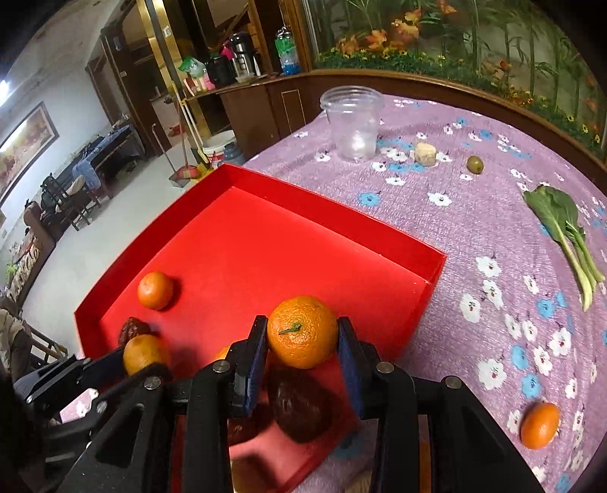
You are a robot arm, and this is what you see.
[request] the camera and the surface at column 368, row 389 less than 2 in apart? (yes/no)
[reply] no
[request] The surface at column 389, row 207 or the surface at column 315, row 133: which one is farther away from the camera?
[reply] the surface at column 315, row 133
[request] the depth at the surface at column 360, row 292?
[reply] about 6.3 in
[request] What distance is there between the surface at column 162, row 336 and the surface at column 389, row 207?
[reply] about 9.3 in
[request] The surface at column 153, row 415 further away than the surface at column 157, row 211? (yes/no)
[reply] no
